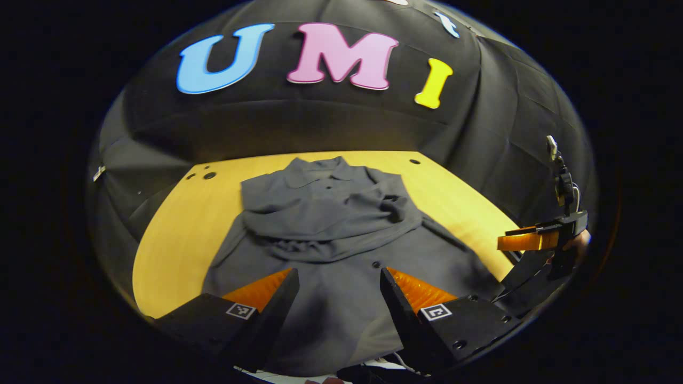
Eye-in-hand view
distance camera the grey collared garment at pixel (341, 250)
A: 185 millimetres B: 367 millimetres C: 260 millimetres
C
distance camera pixel (435, 145)
A: 262 millimetres B: 452 millimetres C: 778 millimetres
C
distance camera pixel (466, 185)
A: 169 millimetres B: 316 millimetres C: 592 millimetres D: 90 millimetres
C
distance camera pixel (198, 181)
A: 855 millimetres B: 445 millimetres
B
distance camera pixel (260, 270)
A: 121 millimetres B: 228 millimetres
B
